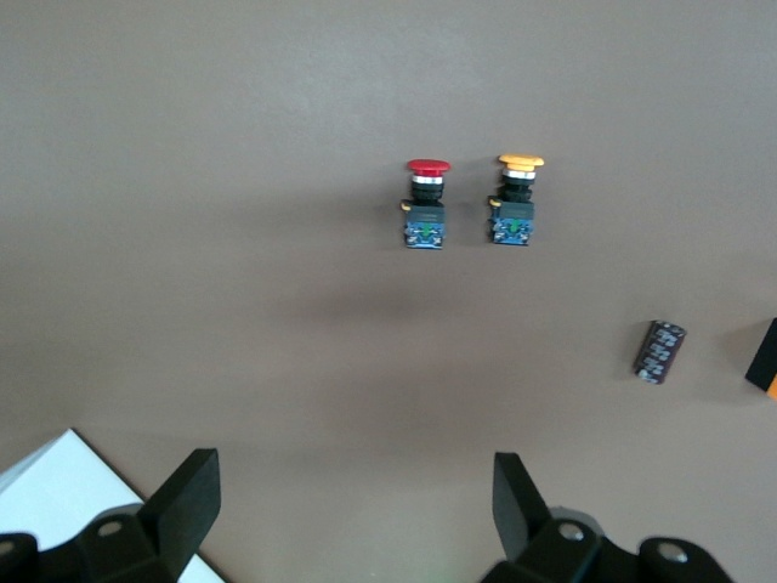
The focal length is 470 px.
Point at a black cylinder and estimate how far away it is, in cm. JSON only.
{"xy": [662, 351], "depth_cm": 47.7}
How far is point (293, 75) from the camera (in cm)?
40.6
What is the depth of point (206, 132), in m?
0.418
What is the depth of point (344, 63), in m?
0.404
